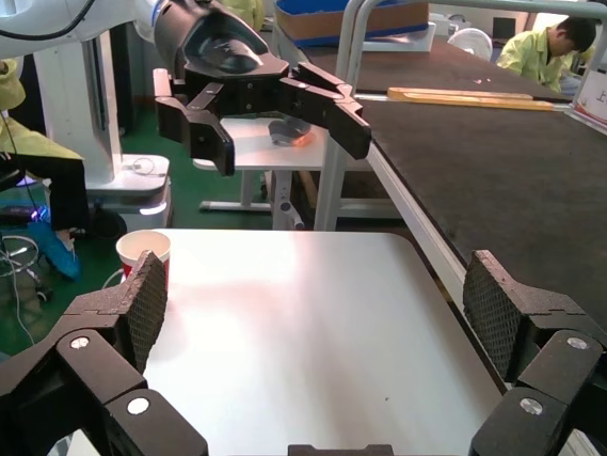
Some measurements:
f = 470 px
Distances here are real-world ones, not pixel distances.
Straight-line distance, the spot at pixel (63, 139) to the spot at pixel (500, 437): 225 centimetres.
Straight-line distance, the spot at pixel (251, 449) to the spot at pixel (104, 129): 185 centimetres.
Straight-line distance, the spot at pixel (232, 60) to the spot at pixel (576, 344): 30 centimetres.
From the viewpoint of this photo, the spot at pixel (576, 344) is 10 centimetres away.
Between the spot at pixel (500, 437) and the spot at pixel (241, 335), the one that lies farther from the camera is the spot at pixel (241, 335).
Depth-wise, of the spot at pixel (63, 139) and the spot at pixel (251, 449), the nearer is the spot at pixel (251, 449).
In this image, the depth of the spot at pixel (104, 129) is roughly 205 centimetres.
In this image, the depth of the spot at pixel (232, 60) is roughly 33 centimetres.
